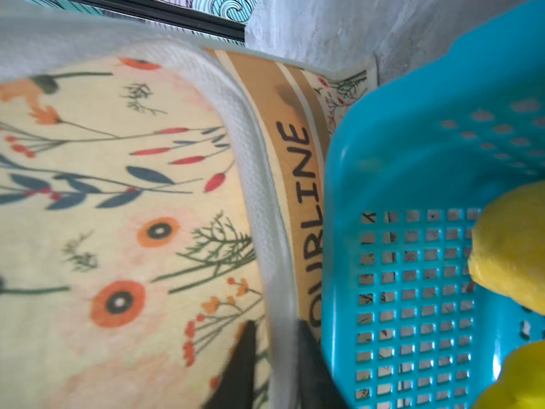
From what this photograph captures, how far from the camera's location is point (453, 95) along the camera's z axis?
7.0cm

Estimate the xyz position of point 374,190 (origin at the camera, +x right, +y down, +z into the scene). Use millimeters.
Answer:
(52, -7, 117)

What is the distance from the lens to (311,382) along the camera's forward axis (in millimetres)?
63

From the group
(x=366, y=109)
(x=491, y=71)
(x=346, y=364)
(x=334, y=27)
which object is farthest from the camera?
(x=334, y=27)

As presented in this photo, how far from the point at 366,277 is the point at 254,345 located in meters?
0.075

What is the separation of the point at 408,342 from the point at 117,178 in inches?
6.65

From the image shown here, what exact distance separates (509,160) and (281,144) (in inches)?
4.11

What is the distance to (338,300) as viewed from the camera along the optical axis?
124mm

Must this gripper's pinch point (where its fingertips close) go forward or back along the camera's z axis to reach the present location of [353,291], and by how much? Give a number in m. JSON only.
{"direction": "forward", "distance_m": 0.029}

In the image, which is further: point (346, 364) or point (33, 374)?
point (346, 364)

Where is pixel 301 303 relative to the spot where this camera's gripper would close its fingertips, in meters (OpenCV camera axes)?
(0.016, 0.000, 0.029)

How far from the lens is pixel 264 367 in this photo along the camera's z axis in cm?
9.0

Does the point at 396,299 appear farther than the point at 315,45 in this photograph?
No

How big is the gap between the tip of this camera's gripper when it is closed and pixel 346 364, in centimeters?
6.3

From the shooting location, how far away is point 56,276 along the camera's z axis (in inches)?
2.99

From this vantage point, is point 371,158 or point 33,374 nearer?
point 33,374

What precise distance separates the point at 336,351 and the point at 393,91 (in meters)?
0.123

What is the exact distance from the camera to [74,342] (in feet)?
0.249

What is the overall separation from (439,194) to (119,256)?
5.96 inches

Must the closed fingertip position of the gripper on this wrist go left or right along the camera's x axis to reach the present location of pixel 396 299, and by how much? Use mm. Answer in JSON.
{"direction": "right", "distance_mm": 70}

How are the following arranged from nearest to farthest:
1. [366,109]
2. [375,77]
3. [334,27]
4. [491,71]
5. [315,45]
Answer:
1. [491,71]
2. [366,109]
3. [375,77]
4. [334,27]
5. [315,45]

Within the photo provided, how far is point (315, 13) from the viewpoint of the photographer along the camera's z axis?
30.4 centimetres

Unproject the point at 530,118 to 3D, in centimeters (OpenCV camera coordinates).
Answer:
(8.1, -2.6, 7.1)

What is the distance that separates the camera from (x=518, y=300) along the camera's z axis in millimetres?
103

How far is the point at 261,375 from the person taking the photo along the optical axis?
89 millimetres

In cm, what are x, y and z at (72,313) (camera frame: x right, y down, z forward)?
(-6.5, 3.3, 7.6)
